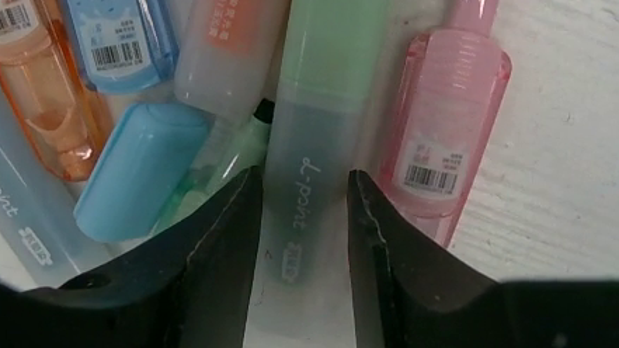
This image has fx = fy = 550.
- How long is the light blue cap at <153, 146> at its longest point?
- 4.5 cm.
- Can you estimate how far the pink highlighter at <456, 76> is from the light blue cap at <153, 146>?
- 8.2 cm.
- Tell me how far into the scene the pink highlighter sits, measured from the camera.
- 14.2 cm.
- gripper aperture needed for the light blue cap at <153, 146>?
- 2.2 cm.
